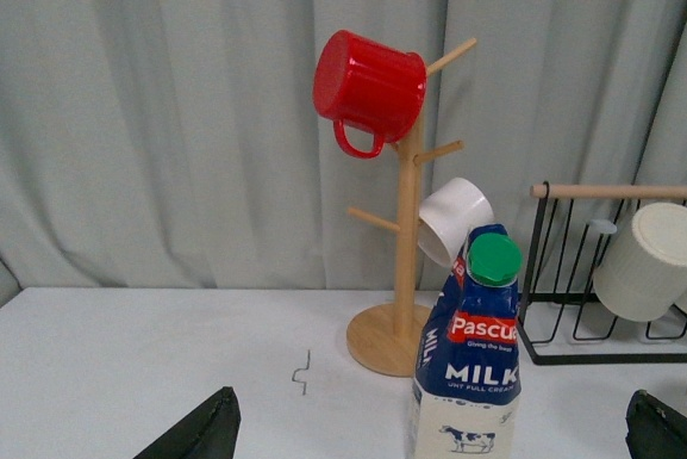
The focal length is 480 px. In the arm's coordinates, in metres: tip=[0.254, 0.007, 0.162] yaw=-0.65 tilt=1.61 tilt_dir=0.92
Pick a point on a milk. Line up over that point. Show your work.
Milk: pixel (467, 382)
Going straight down, the gripper lands: below the image
Offset right in the image ≈ 0.050 m
Offset up in the image ≈ 0.157 m
Image right, in the arm's axes = (cos(yaw), sin(yaw)) = (cos(-0.65), sin(-0.65)) = (0.796, -0.605)
Image up, in the arm's axes = (-sin(yaw), cos(yaw)) = (0.605, 0.796)
Move = offset right × image right + offset up × image up = 0.050 × (0.796, -0.605) + 0.157 × (0.605, 0.796) = (0.135, 0.095) m
New position = tip + move = (0.254, 0.007) + (0.135, 0.095) = (0.389, 0.102) m
Length of the move = √(0.135² + 0.095²) = 0.165 m
Lined up to begin with (within 0.02 m)? 0.165 ≥ 0.02, so no
